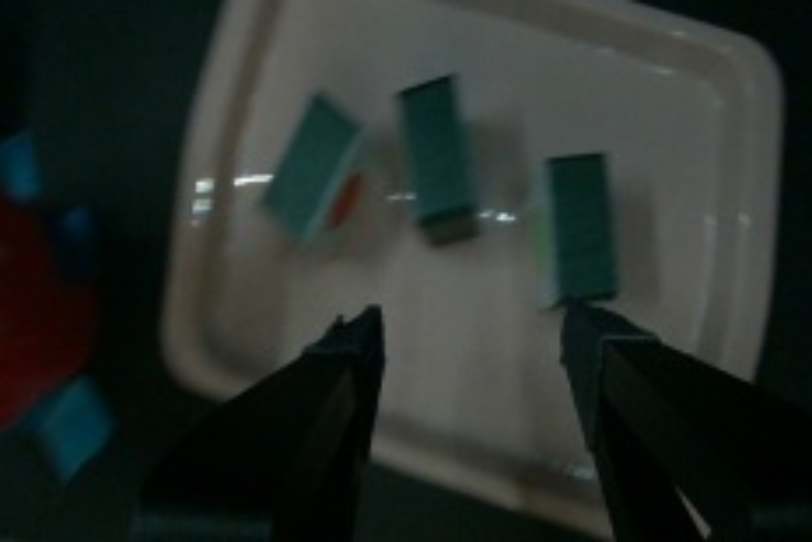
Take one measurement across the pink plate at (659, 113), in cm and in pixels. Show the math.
Real span ~ 26.5 cm
Edge pixels: (185, 140), (765, 314)
Span in the image = sqrt((765 - 185)**2 + (314 - 140)**2) = 606 px
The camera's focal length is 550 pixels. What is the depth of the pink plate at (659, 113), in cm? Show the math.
Depth = focal length * real span / span in the image = 550 * 26.5 / 606 = 24.1 cm
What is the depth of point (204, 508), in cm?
7.2
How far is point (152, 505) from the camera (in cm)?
7.3
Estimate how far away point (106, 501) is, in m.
0.253
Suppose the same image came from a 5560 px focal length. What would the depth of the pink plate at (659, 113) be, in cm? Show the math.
Depth = focal length * real span / span in the image = 5560 * 26.5 / 606 = 243.1 cm
